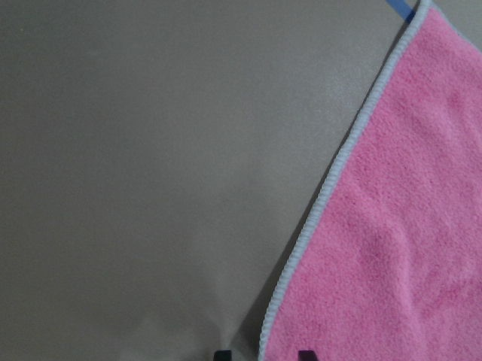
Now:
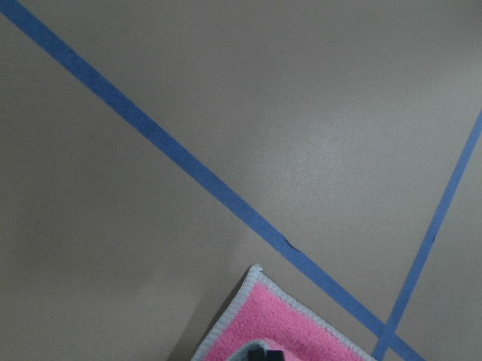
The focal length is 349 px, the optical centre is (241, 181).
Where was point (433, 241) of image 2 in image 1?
out of view
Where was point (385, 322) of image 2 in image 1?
out of view
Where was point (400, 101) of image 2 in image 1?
out of view
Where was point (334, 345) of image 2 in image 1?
out of view
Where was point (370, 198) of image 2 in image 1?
out of view
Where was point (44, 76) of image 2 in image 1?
out of view
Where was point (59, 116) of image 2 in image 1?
out of view
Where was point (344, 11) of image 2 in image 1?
out of view
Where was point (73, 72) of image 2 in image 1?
out of view
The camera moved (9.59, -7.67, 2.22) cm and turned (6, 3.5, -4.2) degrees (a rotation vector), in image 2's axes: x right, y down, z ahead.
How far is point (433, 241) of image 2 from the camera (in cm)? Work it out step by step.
Same point in image 1: out of view, so can't triangulate
Depth ≈ 26.6 cm
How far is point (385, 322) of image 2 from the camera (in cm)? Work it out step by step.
Same point in image 1: out of view, so can't triangulate
Depth ≈ 23.8 cm
